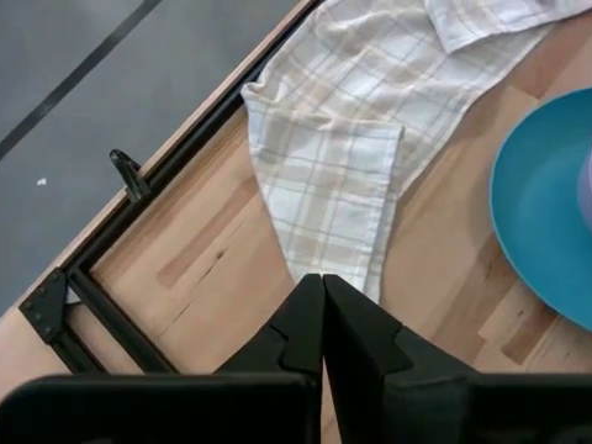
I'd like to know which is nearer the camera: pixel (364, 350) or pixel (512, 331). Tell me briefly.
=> Pixel (364, 350) is in front.
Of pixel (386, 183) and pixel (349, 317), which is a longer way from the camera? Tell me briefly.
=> I'd go with pixel (386, 183).
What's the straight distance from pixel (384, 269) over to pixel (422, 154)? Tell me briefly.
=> Approximately 5.3 in.
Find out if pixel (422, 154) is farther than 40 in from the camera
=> No.
